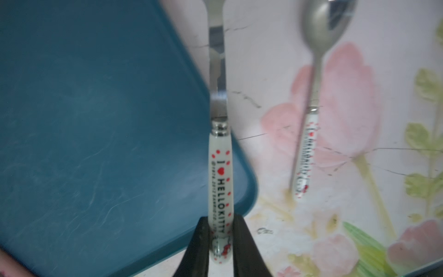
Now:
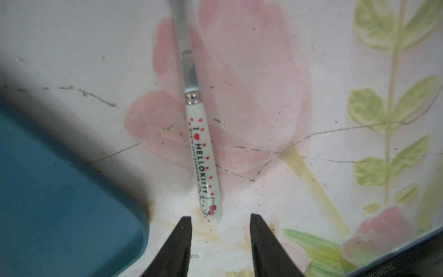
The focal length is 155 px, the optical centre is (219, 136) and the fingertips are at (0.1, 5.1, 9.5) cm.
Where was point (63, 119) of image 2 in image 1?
[226, 110]
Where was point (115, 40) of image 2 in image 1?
[275, 71]
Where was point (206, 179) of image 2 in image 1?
[308, 164]
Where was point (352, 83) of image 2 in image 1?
[409, 119]
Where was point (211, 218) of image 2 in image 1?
[302, 195]
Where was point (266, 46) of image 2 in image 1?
[359, 88]
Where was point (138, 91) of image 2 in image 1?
[277, 101]
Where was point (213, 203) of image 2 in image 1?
[307, 183]
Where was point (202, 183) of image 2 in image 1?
[304, 166]
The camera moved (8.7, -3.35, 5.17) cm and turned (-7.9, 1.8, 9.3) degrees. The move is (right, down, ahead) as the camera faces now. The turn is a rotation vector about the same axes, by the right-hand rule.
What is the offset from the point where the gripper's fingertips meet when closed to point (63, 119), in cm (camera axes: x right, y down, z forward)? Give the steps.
Match in image 1: (226, 110)
Lens distortion: small
Corrected for the turn = (226, 110) rotated by (7.9, -1.8, -9.3) degrees = (215, 87)
Disparity in x = 215 - 63 = 152 px
Pixels from centre = 215 - 219 = -4 px
Depth = (focal length * move right - pixels from centre * move ahead) / disparity = (155 * 8.7 - (-4) * 5.17) / 152 = (1348.5 - (-20.68)) / 152 = 1369.18 / 152 = 9.0 cm
Right of the camera = (x - centre x) * depth / focal length = (63 - 219) * 9.0 / 155 = -9.1 cm
Down from the camera = (y - centre y) * depth / focal length = (119 - 136) * 9.0 / 155 = -1.0 cm
From the fingertips = (right, down, depth) - fingertips = (-9.1, -1.0, 9.0) - (0.1, 5.1, 9.5) = (-9.2, -6.1, -0.5) cm
Between the fingers? no
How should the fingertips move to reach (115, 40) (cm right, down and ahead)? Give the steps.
Match in image 1: (275, 71)
Lens distortion: small
Corrected for the turn = (275, 71) rotated by (7.9, -1.8, -9.3) degrees = (260, 36)
Disparity in x = 260 - 115 = 145 px
Pixels from centre = 260 - 219 = 41 px
Depth = (focal length * move right - pixels from centre * move ahead) / disparity = (155 * 8.7 - 41 * 5.17) / 145 = (1348.5 - 211.97) / 145 = 1136.53 / 145 = 7.8 cm
Right of the camera: about -5.3 cm
Down from the camera: about -4.5 cm
From the fingertips = (right, down, depth) - fingertips = (-5.3, -4.5, 7.8) - (0.1, 5.1, 9.5) = (-5.4, -9.6, -1.7) cm
Between the fingers? no
